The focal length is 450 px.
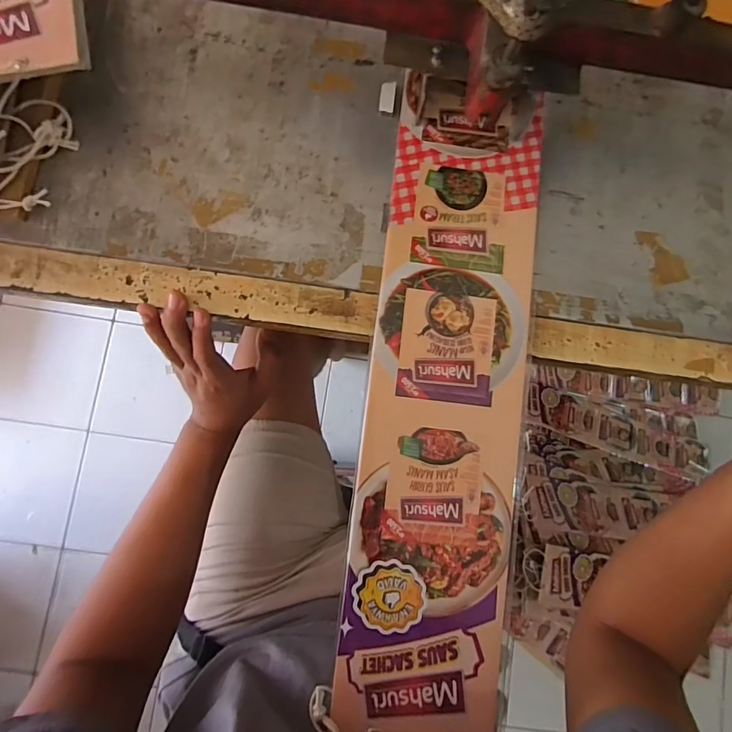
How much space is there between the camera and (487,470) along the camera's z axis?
0.354 m

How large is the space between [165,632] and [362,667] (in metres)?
0.217

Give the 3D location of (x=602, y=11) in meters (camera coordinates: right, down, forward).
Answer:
(0.166, -0.248, 0.307)

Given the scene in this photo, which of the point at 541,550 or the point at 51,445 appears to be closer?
the point at 541,550

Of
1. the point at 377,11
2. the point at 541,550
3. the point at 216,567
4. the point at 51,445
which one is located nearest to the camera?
the point at 377,11

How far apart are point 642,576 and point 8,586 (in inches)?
58.69

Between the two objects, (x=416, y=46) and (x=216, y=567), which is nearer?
(x=416, y=46)

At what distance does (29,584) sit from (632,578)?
4.679 feet

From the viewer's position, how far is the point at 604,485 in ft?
3.775

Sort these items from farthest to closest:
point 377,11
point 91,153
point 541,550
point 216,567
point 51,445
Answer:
point 51,445
point 541,550
point 216,567
point 91,153
point 377,11

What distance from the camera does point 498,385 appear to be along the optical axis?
0.360 metres

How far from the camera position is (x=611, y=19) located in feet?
1.019

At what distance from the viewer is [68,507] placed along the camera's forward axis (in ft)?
3.952

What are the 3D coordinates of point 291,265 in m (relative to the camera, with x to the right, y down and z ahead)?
(-0.060, -0.082, 0.362)

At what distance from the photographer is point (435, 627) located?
1.132ft

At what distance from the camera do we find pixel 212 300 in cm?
36.0

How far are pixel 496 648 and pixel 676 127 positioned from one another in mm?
475

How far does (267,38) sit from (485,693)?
1.844 feet

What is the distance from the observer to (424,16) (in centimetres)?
31.4

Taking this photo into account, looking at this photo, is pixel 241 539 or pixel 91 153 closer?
pixel 91 153

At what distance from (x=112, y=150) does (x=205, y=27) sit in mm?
135

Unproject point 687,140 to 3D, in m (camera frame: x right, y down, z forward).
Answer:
(0.292, -0.204, 0.397)

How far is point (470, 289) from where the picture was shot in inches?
14.37
